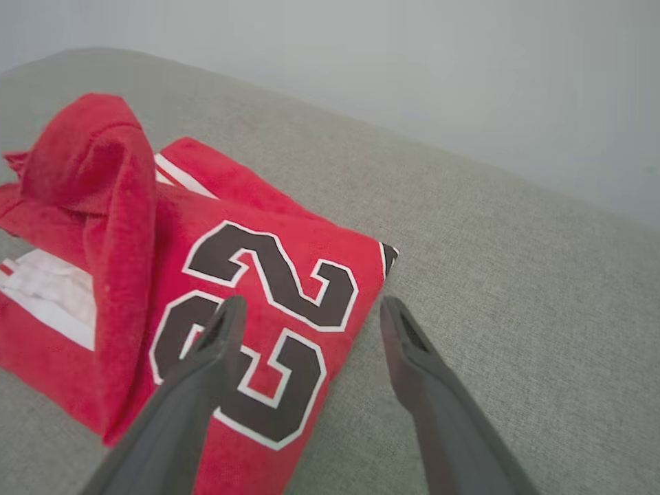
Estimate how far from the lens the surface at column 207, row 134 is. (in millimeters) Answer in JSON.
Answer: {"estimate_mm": 304}
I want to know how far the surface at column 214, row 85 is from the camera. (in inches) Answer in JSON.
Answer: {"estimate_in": 15.1}
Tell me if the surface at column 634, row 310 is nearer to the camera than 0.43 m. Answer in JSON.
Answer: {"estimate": true}
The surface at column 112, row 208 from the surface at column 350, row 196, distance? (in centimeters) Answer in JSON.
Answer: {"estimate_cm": 16.7}
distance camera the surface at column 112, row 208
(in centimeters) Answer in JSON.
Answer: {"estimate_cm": 13.6}
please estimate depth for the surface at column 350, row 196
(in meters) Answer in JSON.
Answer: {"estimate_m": 0.263}
